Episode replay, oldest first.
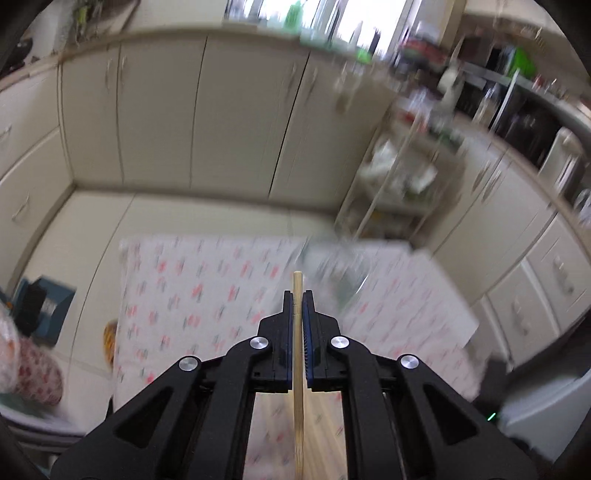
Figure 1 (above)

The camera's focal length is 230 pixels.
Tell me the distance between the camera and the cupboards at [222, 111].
738 mm
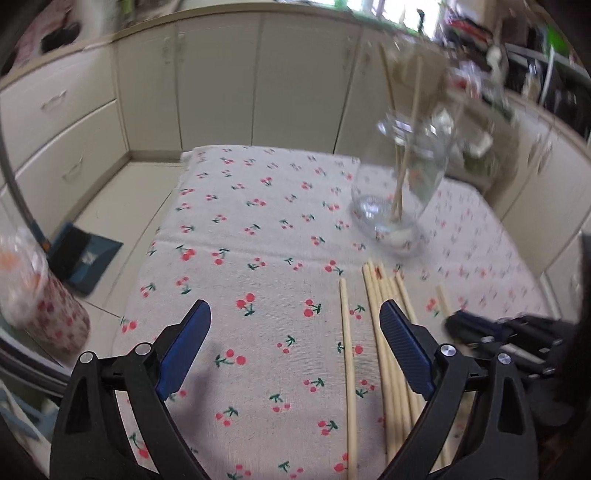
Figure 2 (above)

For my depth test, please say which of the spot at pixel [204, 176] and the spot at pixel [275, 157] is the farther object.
the spot at pixel [275, 157]
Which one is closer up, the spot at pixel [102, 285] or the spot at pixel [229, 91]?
the spot at pixel [102, 285]
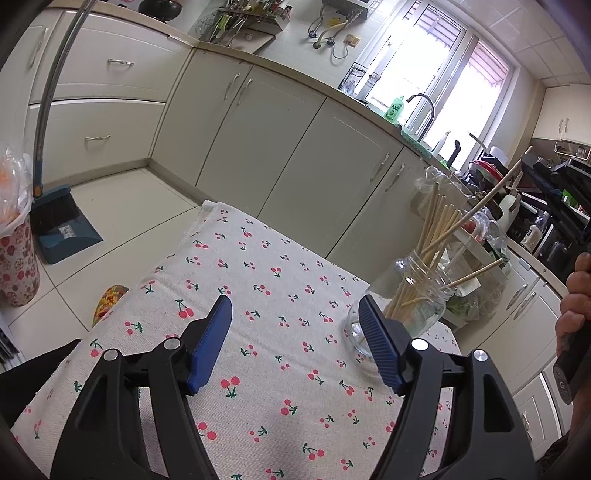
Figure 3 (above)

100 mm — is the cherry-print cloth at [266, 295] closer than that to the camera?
nope
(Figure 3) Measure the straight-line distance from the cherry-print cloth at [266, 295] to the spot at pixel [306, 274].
84 mm
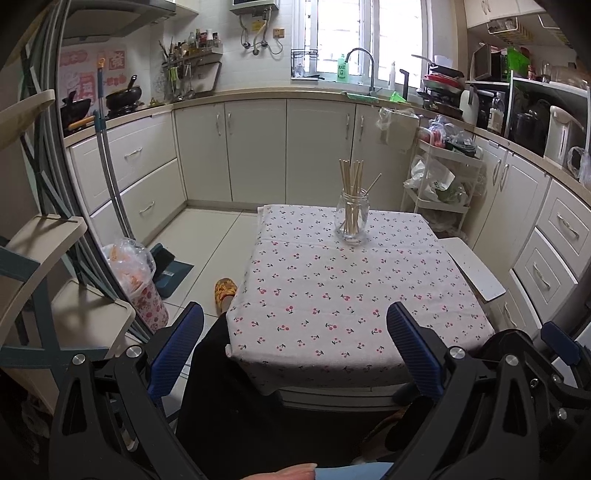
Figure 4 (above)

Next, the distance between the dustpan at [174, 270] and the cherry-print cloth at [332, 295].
861 mm
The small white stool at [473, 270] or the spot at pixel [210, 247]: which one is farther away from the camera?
the spot at pixel [210, 247]
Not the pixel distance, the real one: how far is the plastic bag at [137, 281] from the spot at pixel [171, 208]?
890 mm
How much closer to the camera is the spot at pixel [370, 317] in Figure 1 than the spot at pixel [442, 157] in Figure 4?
539 mm
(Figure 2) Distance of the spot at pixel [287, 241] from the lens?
202 mm
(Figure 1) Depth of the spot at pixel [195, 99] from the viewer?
680 mm
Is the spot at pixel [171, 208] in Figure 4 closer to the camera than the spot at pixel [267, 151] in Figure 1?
nope
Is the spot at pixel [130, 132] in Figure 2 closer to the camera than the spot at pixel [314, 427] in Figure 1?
nope
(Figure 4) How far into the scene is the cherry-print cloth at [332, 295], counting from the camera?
425 mm
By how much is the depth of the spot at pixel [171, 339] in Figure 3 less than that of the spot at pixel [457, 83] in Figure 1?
656 mm
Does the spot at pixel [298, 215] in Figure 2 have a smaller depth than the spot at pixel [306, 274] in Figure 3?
yep
